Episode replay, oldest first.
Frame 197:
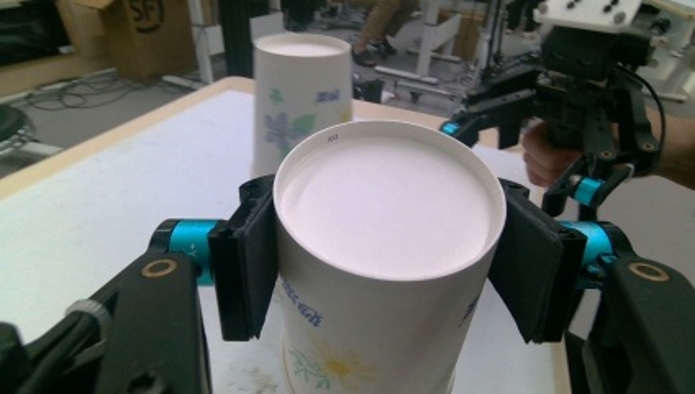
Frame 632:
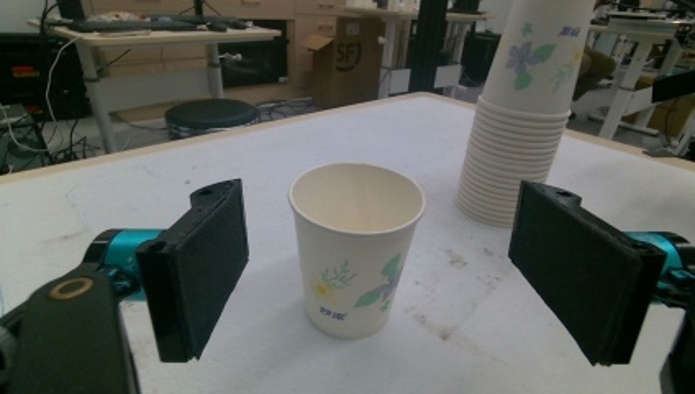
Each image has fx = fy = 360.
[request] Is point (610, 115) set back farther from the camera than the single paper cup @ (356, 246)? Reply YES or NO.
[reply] YES
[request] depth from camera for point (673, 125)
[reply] 266.9 cm
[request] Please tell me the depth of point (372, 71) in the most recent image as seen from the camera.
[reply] 273.4 cm
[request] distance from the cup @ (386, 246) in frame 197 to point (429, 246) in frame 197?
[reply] 1.0 cm
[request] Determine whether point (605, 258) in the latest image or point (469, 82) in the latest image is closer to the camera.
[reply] point (605, 258) in the latest image
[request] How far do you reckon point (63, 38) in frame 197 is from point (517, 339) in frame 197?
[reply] 284.5 cm
